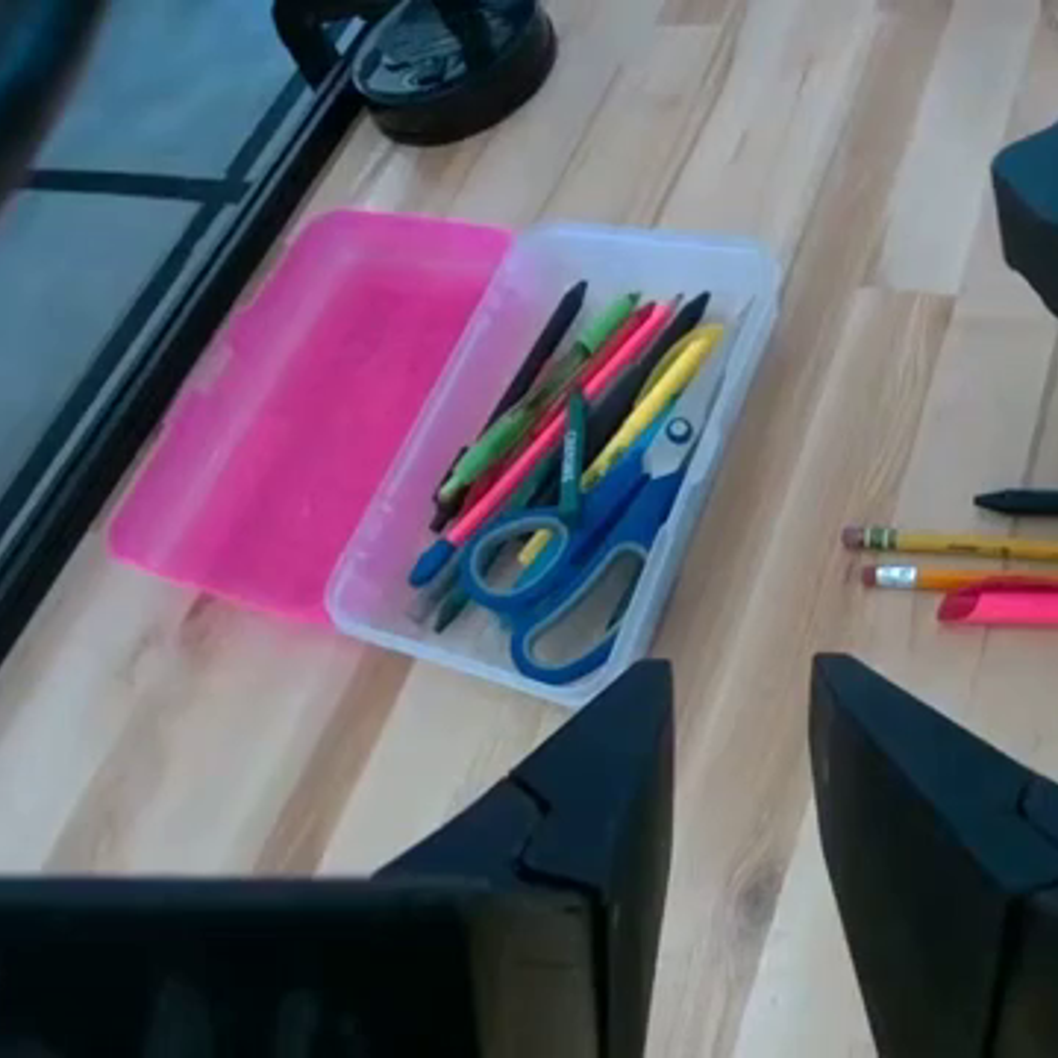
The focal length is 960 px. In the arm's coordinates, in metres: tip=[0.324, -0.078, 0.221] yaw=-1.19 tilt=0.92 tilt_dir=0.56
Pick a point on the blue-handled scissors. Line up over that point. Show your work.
Blue-handled scissors: at (565, 574)
Going straight down, the gripper lands at: (859, 971)
Offset right in the picture ≈ -0.099 m
Offset up in the picture ≈ 0.145 m
Picture right, in the arm's axes = (cos(yaw), sin(yaw)) = (cos(-1.19), sin(-1.19)) = (0.372, -0.928)
Picture up, in the arm's axes = (-sin(yaw), cos(yaw)) = (0.928, 0.372)
Move = offset right × picture right + offset up × picture up = -0.099 × (0.372, -0.928) + 0.145 × (0.928, 0.372) = (0.098, 0.146) m
Target = tip + move = (0.324, -0.078) + (0.098, 0.146) = (0.422, 0.068) m
Length of the move = √(0.098² + 0.146²) = 0.176 m
Lined up already (within 0.02 m)? 0.176 ≥ 0.02, so no
